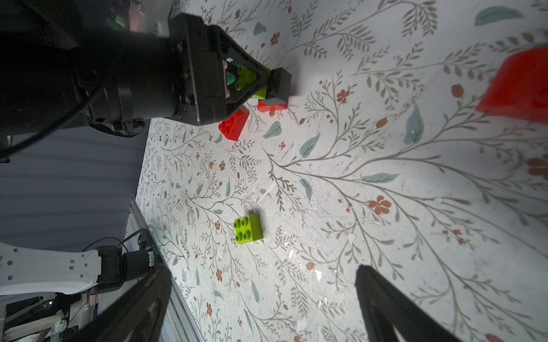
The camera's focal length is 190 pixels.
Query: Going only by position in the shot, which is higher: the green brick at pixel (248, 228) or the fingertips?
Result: The green brick at pixel (248, 228).
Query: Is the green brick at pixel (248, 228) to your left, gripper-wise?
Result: Yes.
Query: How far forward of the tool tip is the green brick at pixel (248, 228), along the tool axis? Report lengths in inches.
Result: Approx. 5.1 in.
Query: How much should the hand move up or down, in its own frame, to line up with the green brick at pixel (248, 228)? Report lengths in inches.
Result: 3.6 in down.
